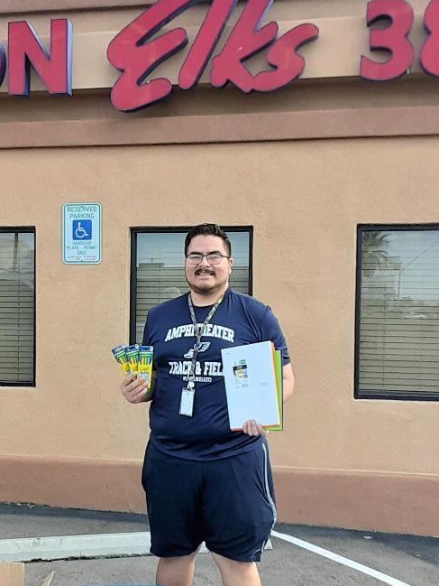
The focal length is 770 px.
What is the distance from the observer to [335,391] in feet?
21.2

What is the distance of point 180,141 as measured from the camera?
656 centimetres

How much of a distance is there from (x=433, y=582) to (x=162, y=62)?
4505 mm

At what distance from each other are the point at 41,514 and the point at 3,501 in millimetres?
421

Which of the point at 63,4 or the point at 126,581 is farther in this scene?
the point at 63,4

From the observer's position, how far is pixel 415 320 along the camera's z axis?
6.66 m

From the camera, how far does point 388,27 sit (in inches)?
256

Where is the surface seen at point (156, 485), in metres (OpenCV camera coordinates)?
(-0.29, 0.88, 3.49)

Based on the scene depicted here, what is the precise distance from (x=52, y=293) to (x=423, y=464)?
11.1 feet

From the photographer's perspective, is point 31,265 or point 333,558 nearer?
point 333,558

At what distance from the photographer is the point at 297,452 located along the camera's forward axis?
21.1ft

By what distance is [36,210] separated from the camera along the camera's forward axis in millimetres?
6682

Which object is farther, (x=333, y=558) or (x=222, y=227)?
(x=222, y=227)

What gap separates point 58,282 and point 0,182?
102cm

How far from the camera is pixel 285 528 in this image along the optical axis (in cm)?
629

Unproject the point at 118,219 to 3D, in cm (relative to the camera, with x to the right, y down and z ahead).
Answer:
(-87, -62, 661)

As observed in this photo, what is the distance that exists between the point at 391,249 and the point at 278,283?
38.4 inches

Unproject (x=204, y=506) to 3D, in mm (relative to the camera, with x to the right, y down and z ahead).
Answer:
(-70, 965, 3457)

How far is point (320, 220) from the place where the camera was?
21.4 ft

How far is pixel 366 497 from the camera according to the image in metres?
6.34

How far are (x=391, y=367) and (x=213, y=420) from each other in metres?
3.53
